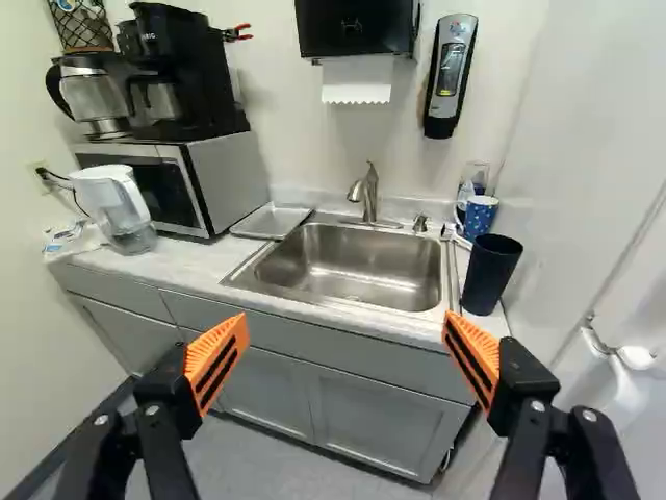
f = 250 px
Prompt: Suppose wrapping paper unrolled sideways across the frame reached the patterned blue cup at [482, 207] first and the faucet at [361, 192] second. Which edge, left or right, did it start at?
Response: right

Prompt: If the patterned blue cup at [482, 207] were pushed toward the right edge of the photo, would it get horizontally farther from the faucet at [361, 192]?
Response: yes

